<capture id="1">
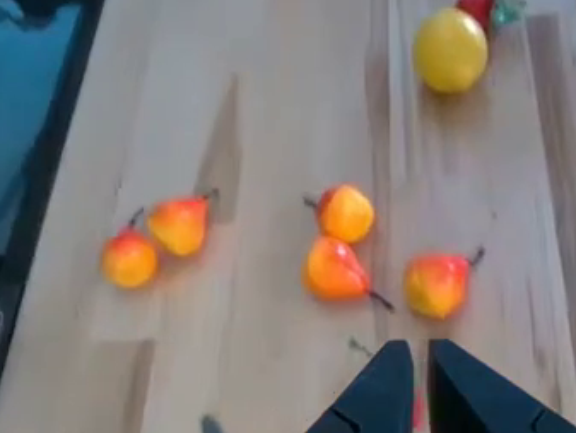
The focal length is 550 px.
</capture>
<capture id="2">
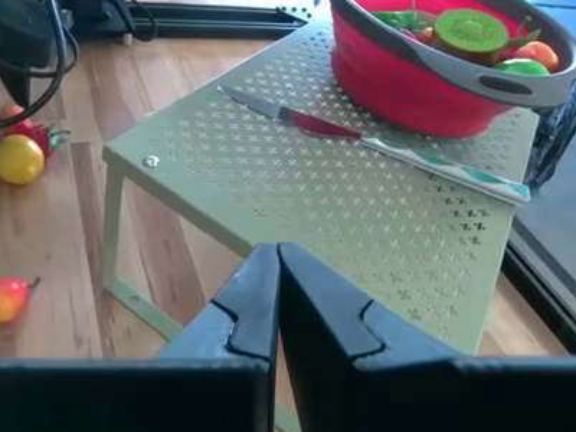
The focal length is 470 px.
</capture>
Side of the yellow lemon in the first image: right.
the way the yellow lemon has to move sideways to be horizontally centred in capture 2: right.
